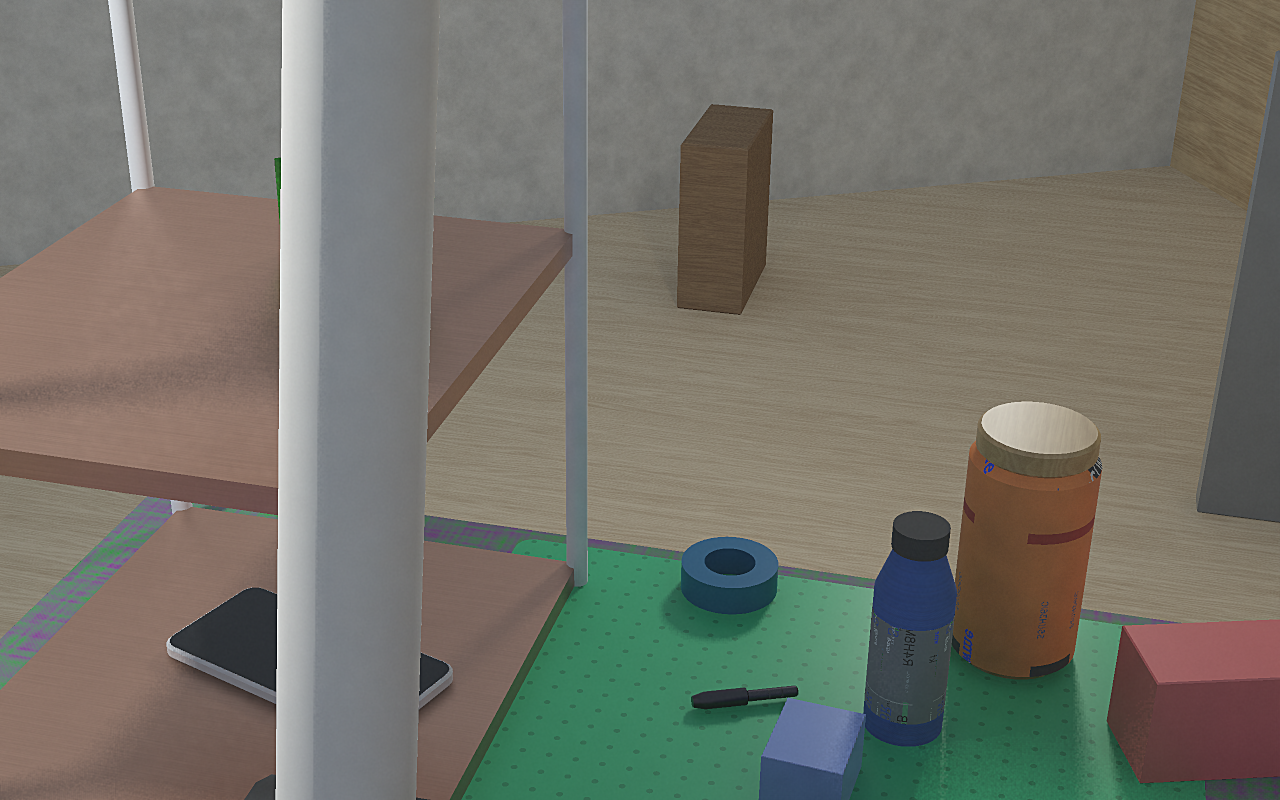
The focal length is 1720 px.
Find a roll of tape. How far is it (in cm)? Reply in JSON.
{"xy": [728, 589], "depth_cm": 104.7}
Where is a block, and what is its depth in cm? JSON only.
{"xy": [812, 753], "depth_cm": 87.9}
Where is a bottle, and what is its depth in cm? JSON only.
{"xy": [911, 633], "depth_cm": 90.8}
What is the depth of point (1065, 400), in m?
3.414
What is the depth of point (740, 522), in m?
2.972
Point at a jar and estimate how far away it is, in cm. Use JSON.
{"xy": [1025, 538], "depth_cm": 95.0}
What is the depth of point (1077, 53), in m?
4.492
